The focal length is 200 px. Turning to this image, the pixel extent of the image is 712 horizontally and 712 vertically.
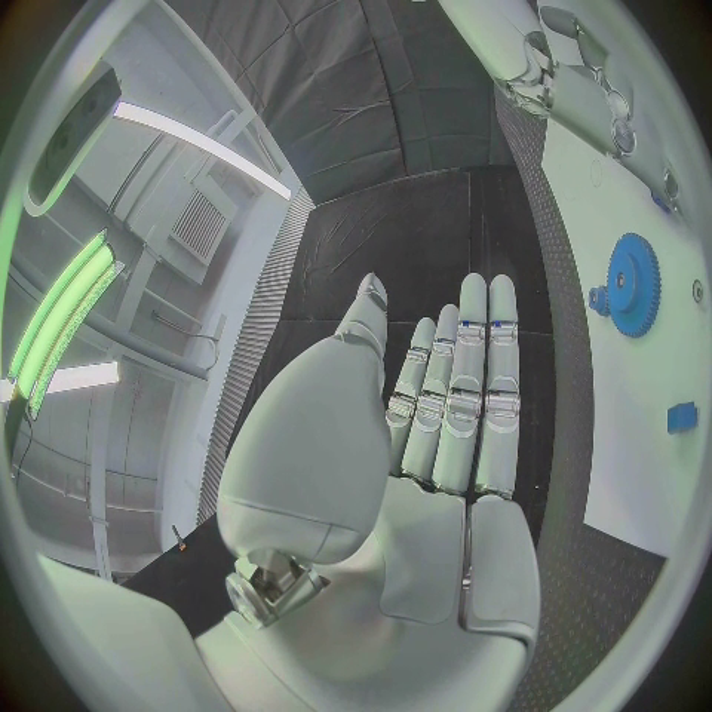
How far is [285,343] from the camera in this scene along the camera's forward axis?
1.043m

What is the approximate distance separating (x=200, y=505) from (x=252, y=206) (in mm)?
2507

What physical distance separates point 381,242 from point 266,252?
109.8 cm

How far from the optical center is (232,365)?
4.240 ft

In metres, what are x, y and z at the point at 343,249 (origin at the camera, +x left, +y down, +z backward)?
(0.085, -0.465, -1.016)

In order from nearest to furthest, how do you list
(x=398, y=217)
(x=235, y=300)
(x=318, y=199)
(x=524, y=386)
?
(x=524, y=386) < (x=398, y=217) < (x=318, y=199) < (x=235, y=300)

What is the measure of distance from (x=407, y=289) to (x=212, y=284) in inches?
80.00

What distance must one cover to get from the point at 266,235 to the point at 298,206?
383 millimetres

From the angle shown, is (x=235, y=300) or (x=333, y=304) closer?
(x=333, y=304)

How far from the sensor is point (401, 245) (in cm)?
84.9

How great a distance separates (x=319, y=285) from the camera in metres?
1.030

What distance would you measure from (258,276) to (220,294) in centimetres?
58.3

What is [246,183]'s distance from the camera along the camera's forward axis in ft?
6.079

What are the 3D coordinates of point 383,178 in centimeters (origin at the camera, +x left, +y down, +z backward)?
(-14.5, -86.0, -101.9)

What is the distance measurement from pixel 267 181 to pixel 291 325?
118.7 cm

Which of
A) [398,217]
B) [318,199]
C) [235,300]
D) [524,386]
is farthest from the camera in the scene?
[235,300]

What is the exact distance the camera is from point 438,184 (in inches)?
33.57

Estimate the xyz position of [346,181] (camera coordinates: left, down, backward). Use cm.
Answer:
(8.1, -89.1, -108.3)

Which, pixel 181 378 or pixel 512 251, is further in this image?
pixel 181 378

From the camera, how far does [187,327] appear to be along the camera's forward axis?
1620 millimetres

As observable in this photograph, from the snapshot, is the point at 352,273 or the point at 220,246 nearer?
the point at 352,273

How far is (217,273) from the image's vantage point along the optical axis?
1769 mm

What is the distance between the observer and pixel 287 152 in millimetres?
936
